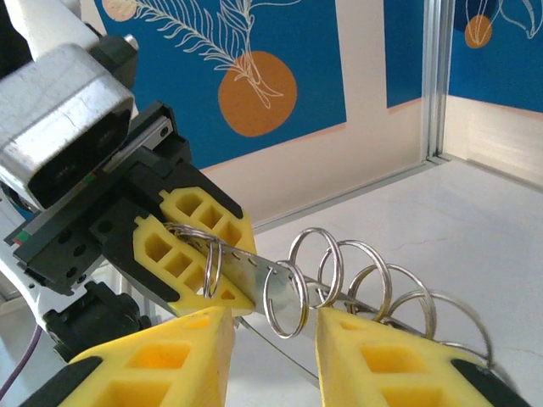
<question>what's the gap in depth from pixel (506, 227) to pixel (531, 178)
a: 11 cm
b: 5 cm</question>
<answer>a</answer>
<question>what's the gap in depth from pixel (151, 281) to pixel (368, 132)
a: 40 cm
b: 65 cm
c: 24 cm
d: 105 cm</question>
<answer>b</answer>
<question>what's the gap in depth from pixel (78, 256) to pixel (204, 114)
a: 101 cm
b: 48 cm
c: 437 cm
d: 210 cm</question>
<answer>b</answer>
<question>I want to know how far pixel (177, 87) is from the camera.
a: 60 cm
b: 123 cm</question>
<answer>a</answer>
